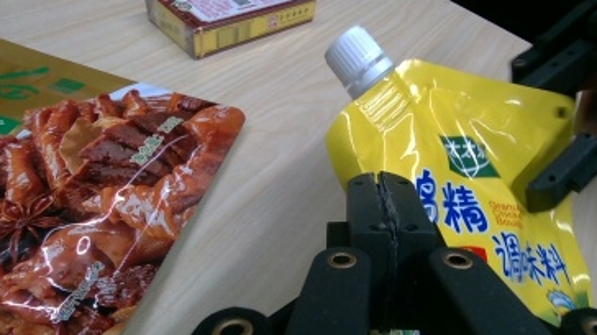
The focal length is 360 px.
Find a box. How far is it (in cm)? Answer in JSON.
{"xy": [214, 17], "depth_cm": 25.0}
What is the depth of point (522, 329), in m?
0.052
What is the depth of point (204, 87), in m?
0.237
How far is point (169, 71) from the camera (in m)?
0.239
